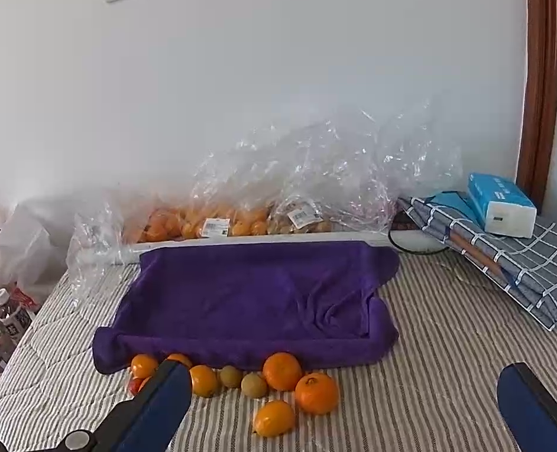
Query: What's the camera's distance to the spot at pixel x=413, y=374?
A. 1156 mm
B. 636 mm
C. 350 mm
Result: C
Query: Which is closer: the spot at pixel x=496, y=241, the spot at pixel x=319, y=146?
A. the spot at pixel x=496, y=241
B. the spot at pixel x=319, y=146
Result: A
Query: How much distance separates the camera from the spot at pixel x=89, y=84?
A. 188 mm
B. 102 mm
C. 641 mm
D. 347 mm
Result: C
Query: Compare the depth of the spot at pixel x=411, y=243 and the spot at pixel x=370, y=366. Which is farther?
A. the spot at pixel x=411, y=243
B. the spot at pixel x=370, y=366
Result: A
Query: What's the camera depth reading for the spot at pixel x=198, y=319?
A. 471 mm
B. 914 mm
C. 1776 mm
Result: A
